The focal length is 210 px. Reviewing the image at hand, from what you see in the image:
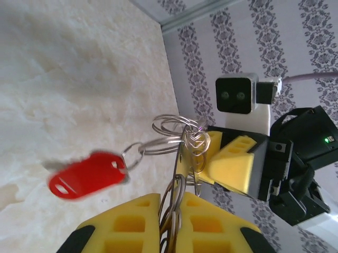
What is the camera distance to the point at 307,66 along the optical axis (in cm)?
64.6

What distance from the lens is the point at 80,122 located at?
1.156ft

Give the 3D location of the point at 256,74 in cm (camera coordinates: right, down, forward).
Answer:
(9.7, -5.7, 22.0)

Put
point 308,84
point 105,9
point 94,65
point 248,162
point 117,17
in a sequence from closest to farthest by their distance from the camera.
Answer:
point 248,162, point 94,65, point 105,9, point 117,17, point 308,84

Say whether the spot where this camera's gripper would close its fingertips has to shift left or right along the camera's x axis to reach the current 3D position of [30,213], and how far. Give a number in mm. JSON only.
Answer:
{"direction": "left", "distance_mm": 169}

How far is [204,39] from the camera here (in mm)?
782

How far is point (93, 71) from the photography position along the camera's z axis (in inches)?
15.99

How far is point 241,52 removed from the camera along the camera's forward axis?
729mm

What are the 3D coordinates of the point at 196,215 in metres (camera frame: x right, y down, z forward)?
(0.011, 0.030, 0.071)

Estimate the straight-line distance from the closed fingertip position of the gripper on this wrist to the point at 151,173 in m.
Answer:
0.436

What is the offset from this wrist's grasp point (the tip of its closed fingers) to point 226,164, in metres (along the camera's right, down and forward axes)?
(0.048, -0.005, 0.074)

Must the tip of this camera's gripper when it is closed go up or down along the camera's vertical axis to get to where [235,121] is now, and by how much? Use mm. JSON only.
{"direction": "up", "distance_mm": 42}

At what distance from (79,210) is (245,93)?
0.945 ft

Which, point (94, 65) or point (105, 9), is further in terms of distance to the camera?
point (105, 9)

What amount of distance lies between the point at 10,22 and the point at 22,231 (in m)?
0.271

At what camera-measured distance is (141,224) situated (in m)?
0.071

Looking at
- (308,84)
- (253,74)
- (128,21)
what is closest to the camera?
(253,74)

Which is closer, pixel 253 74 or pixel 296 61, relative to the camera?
pixel 253 74

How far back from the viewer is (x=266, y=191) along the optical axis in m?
0.205

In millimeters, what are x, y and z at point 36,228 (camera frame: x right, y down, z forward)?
(-162, 126, 258)

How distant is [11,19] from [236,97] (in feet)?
1.037

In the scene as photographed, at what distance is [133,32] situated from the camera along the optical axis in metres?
0.578

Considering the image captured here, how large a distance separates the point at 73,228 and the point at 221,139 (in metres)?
0.251

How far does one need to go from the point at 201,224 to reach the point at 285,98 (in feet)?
2.394

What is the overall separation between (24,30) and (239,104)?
313 mm

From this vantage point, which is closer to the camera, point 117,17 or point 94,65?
point 94,65

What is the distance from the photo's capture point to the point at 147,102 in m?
0.576
